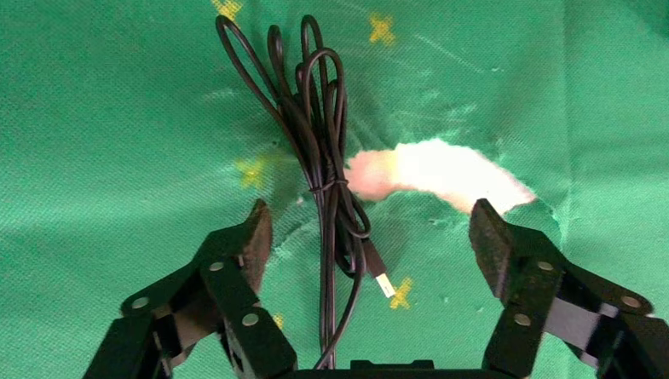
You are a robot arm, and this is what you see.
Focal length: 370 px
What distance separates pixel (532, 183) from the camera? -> Around 19.3 cm.
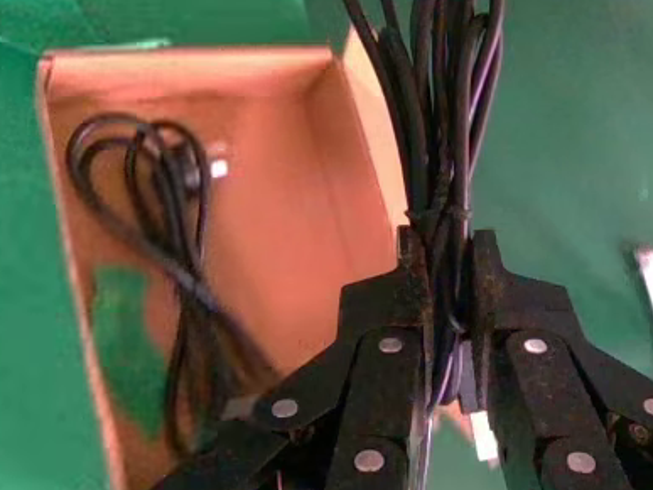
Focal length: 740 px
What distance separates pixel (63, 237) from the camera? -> Around 39.9 cm.
